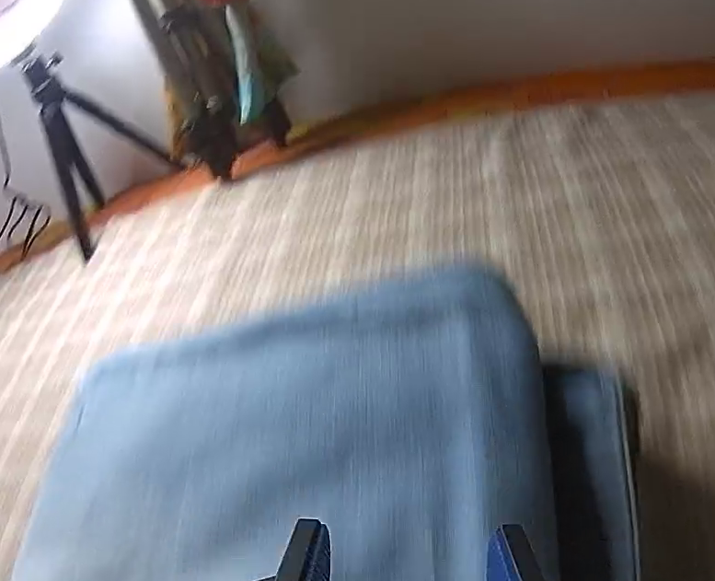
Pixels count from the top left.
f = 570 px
what depth is the tripod seen at (60, 133) at
A rough figure will do. Say it as you would aloud.
Twenty inches.

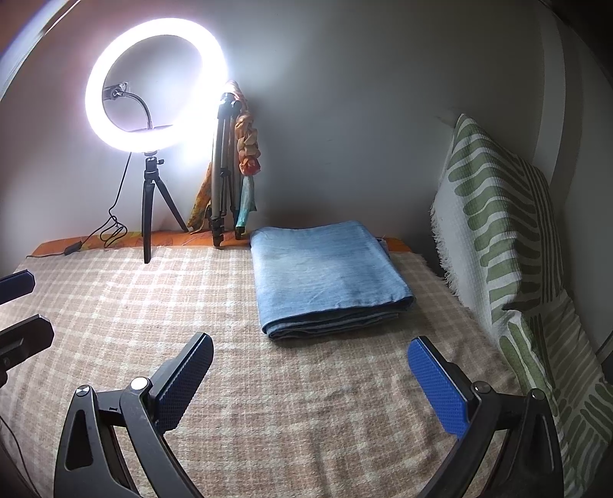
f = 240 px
what depth is the folded grey tripod seen at (222, 168) at
A rough figure will do. Say it as you would aloud.
Sixteen inches.

